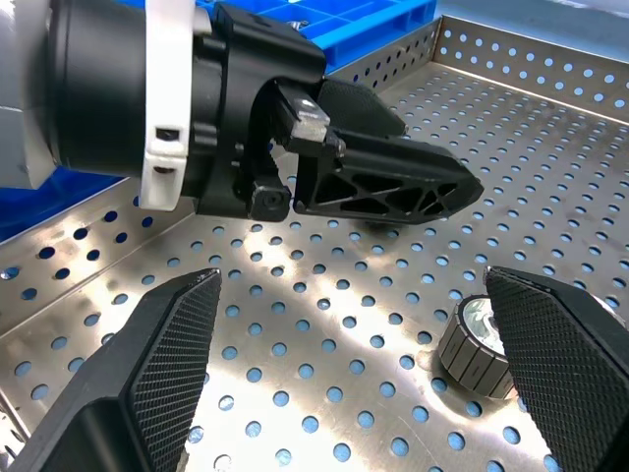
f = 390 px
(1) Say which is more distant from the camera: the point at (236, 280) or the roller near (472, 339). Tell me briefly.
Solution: the point at (236, 280)
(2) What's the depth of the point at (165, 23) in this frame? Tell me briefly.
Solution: Depth: 9.6 cm.
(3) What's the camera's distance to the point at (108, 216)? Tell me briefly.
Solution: Maybe 21.0 cm.
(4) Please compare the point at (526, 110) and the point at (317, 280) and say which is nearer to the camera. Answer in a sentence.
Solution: The point at (317, 280) sits closer.
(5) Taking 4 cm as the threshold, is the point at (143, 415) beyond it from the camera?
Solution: Yes
